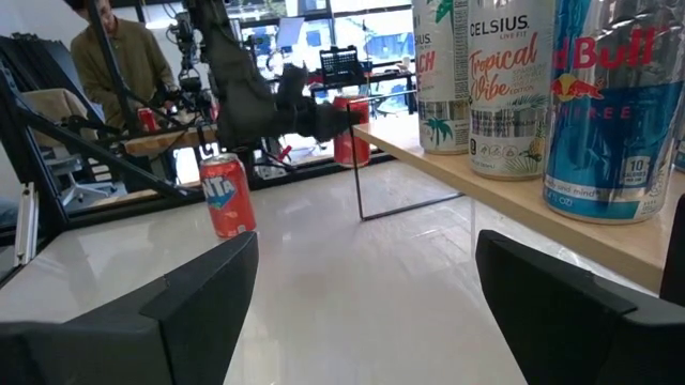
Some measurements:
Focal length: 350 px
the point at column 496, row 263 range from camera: 3.7 inches
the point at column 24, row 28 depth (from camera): 106.3 inches
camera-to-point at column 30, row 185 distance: 27.6 inches
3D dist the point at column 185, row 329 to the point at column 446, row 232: 18.3 inches
